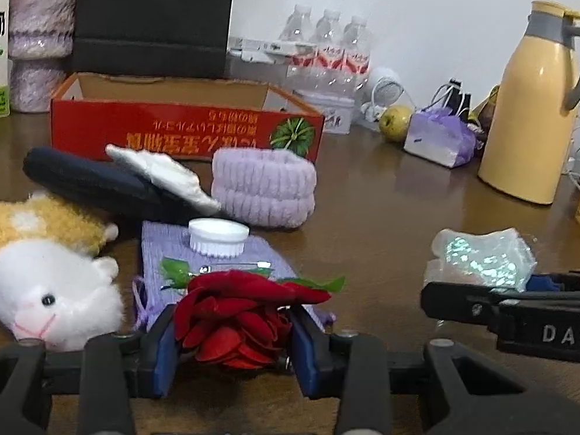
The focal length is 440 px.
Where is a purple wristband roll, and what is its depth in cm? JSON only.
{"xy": [265, 193], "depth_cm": 35.4}
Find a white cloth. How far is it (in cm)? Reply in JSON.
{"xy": [163, 173], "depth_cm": 31.1}
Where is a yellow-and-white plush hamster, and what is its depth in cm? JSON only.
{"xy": [40, 269], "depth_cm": 19.9}
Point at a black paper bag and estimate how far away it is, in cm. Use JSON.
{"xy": [157, 6], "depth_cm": 64.2}
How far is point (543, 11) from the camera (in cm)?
49.0
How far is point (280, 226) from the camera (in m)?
0.383
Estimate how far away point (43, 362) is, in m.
0.089
